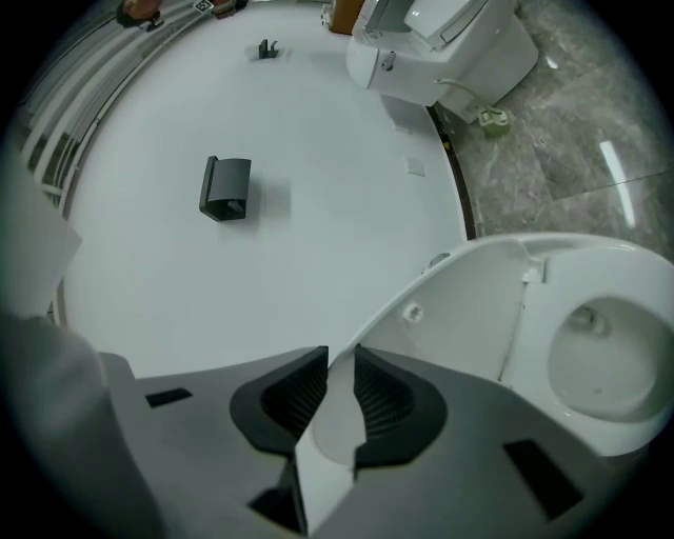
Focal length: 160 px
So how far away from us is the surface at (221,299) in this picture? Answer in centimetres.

41.8 centimetres

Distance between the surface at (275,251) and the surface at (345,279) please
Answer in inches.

9.2 inches

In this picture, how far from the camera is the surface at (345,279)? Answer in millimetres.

503 millimetres

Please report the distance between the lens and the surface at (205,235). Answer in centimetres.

41.0 centimetres

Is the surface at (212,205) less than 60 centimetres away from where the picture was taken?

yes

